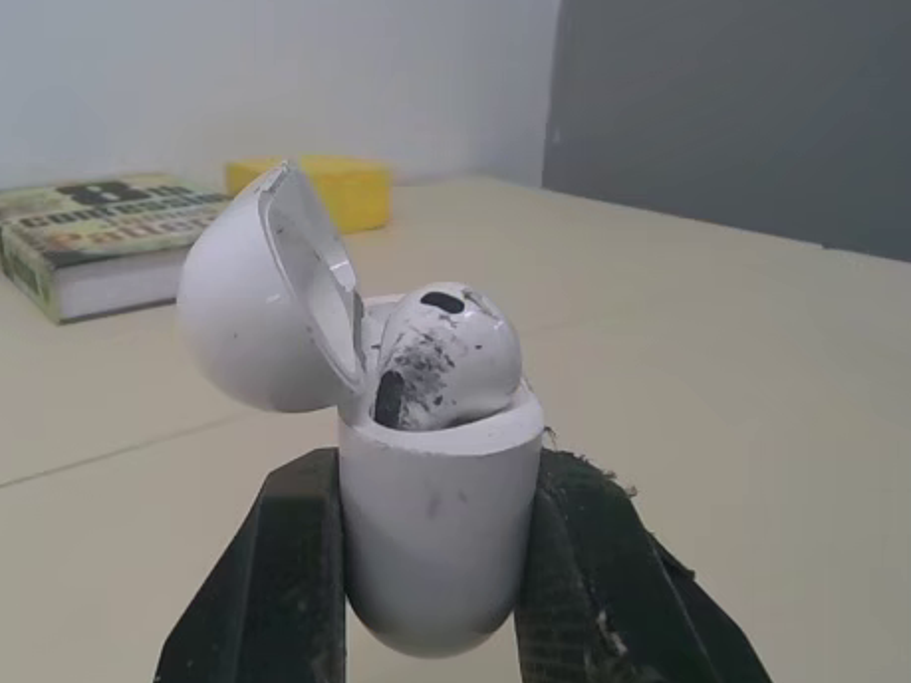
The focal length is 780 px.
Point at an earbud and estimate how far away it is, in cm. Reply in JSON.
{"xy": [451, 370], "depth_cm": 7.2}
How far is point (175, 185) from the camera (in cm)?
60.0
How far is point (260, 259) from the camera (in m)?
0.067
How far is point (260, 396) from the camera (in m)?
0.073
